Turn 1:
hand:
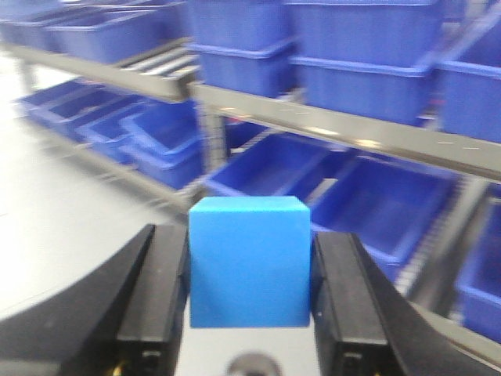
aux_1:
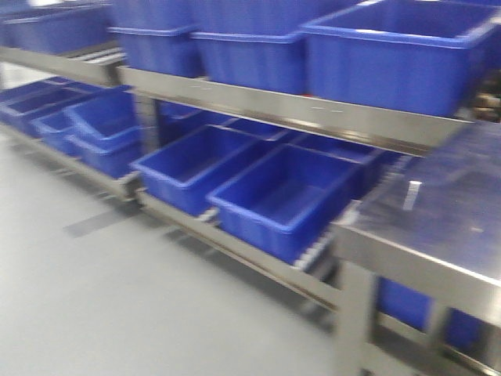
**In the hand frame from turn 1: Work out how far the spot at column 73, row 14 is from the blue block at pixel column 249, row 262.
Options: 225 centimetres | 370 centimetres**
225 centimetres

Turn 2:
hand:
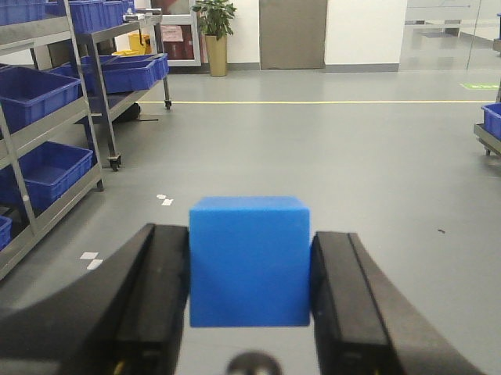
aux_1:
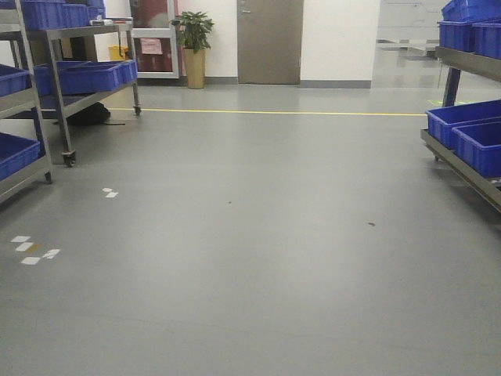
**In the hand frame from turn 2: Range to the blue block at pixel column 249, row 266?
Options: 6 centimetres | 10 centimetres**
10 centimetres

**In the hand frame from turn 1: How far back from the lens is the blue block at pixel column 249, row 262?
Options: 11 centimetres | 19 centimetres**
11 centimetres

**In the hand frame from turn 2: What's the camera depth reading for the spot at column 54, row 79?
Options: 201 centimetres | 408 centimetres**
201 centimetres

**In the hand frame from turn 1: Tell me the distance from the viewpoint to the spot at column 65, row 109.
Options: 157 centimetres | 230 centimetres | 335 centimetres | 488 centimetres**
230 centimetres

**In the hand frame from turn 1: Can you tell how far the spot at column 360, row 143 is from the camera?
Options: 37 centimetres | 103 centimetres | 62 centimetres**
103 centimetres

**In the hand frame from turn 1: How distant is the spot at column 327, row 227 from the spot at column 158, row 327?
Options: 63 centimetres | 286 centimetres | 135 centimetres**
135 centimetres

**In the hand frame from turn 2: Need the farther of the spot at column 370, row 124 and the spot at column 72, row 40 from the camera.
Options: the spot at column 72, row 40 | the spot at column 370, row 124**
the spot at column 370, row 124

